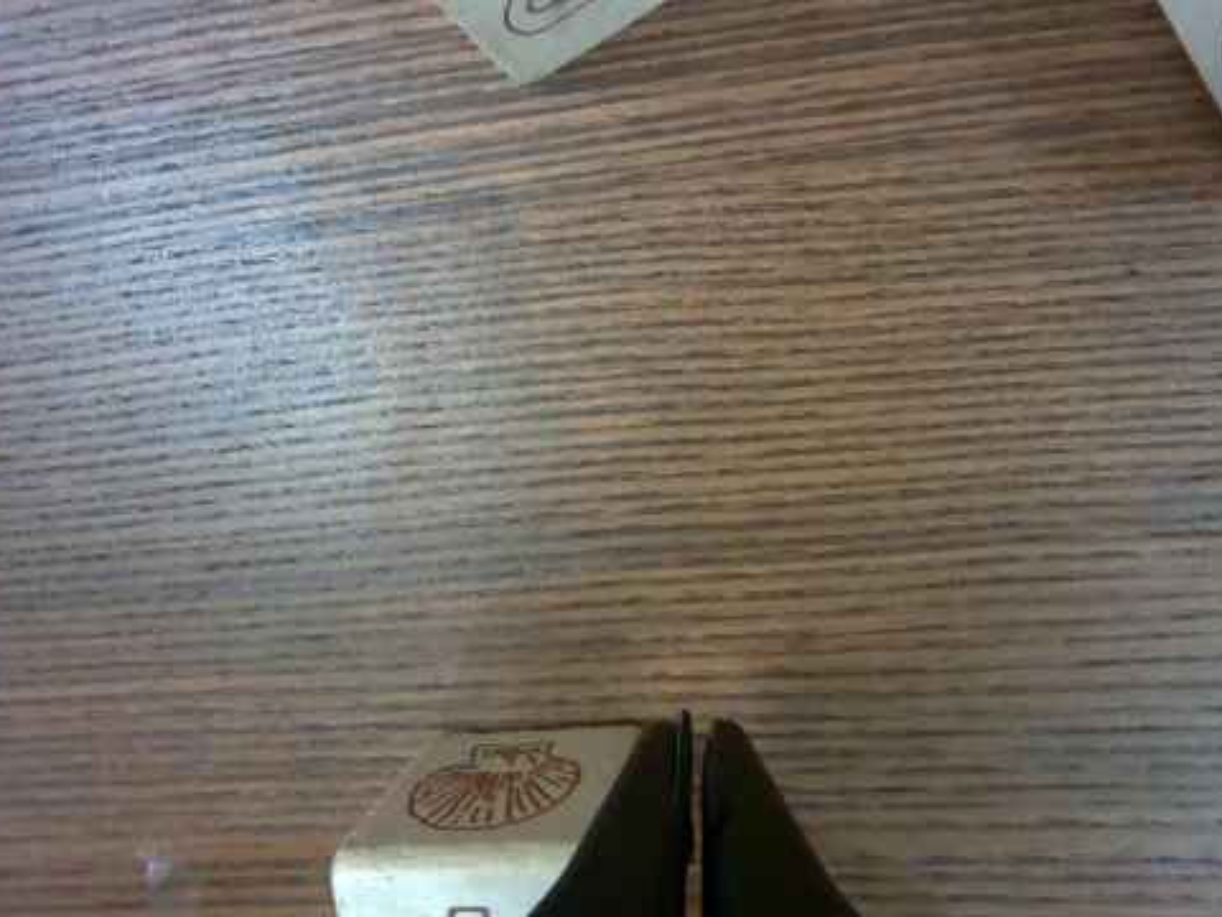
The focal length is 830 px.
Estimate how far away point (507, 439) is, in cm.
11.0
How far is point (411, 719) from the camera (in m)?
0.118
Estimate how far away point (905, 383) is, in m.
0.104
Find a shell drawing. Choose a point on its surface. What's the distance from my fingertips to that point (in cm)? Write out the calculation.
Where the fingertips would meet: at (693, 759), depth ≈ 9.5 cm
Shell drawing: at (495, 790), depth ≈ 9.9 cm
Ahead = object depth − fingertip depth = 9.9 − 9.5 = 0.4 cm
Right of the fingertips ≈ -2.4 cm
Down from the fingertips ≈ 0.5 cm
Total distance = √(ahead² + right² + down²) = √(0.4² + (-2.4)² + 0.5²) = 2.5 cm
